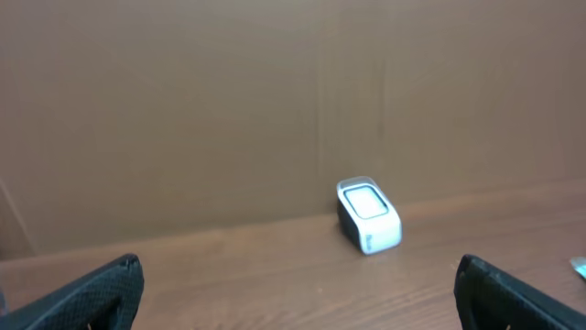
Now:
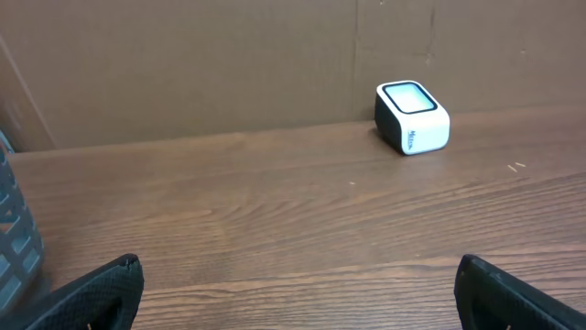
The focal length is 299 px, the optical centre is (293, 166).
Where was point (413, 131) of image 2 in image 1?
[370, 235]
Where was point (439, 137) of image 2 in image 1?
[393, 237]
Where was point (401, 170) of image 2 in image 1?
[362, 273]
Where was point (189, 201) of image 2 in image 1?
[173, 318]
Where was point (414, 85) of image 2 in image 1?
[369, 188]
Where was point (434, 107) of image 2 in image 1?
[387, 211]
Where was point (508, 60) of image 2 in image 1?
[446, 157]
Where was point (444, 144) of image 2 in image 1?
[398, 242]
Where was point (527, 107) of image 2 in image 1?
[467, 194]
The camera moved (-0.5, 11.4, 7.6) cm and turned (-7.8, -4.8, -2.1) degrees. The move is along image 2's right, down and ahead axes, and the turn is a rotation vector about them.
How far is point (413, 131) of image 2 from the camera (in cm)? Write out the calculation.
In image 1: (370, 235)
Lens distortion: small
Without the rotation = (370, 235) rotated by (7.8, 4.8, 2.1) degrees = (393, 198)
Disparity in y = 198 − 131 = 67 px
Pixels from centre = 198 − 166 = 32 px
Depth = (focal length × move down − pixels from centre × move ahead) / disparity = (299 × 11.4 − 32 × 7.6) / 67 = (3408.6 − 243.2) / 67 = 3165.4 / 67 = 47.2 cm
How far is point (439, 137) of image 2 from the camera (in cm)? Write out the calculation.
In image 1: (393, 237)
Lens distortion: small
Without the rotation = (393, 237) rotated by (7.8, 4.8, 2.1) degrees = (417, 201)
Disparity in y = 201 − 137 = 64 px
Pixels from centre = 201 − 166 = 35 px
Depth = (focal length × move down − pixels from centre × move ahead) / disparity = (299 × 11.4 − 35 × 7.6) / 64 = (3408.6 − 266) / 64 = 3142.6 / 64 = 49.1 cm
